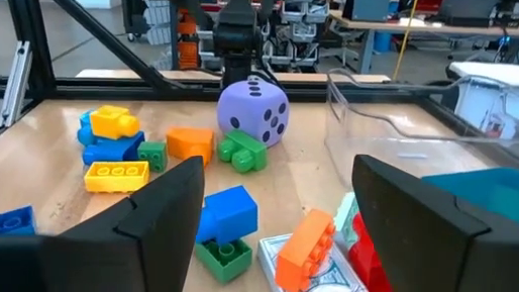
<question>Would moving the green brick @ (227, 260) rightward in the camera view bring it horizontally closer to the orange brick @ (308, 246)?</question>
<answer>Yes</answer>
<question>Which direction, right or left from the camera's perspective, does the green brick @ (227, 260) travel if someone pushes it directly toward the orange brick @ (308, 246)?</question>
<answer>Right</answer>
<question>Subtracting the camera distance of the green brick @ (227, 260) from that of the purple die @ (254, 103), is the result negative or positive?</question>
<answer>Positive</answer>
